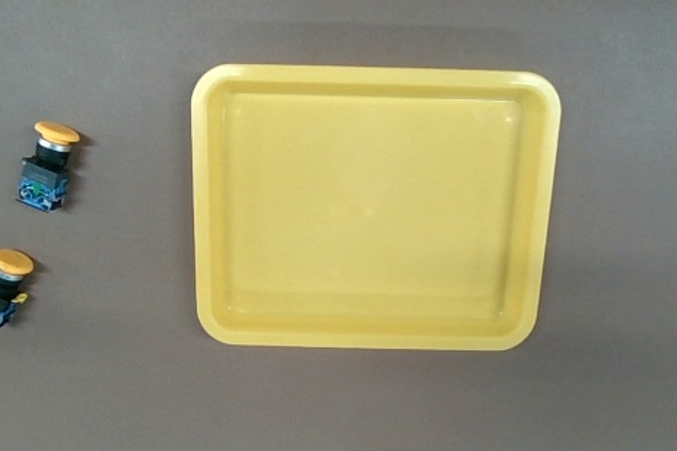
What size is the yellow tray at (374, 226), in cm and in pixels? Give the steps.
Real span: about 33.7 cm
Opposite edges: (193, 203), (551, 212)
Span in the image = sqrt((551 - 193)^2 + (212 - 203)^2) = 358 px
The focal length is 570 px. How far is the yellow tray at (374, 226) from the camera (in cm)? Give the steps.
Depth = focal length * real span / span in the image = 570 * 33.7 / 358 = 53.7 cm
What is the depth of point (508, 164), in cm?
54.3
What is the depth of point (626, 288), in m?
0.569
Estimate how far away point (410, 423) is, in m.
0.608
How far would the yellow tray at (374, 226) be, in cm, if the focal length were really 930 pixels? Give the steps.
Depth = focal length * real span / span in the image = 930 * 33.7 / 358 = 87.5 cm
